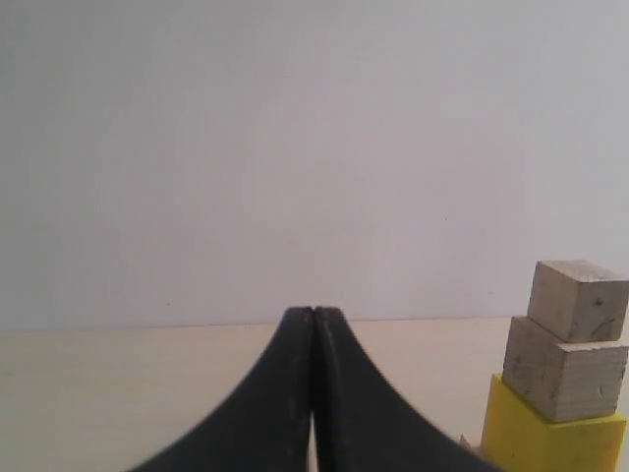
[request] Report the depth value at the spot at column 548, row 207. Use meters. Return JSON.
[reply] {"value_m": 0.78}
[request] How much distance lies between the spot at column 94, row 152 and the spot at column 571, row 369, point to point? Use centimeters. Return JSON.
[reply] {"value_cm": 57}
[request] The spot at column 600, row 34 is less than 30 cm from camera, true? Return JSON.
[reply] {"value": false}
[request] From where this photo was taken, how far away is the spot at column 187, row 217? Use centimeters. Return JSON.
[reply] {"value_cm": 66}
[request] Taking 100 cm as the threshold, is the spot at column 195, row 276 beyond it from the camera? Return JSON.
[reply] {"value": false}
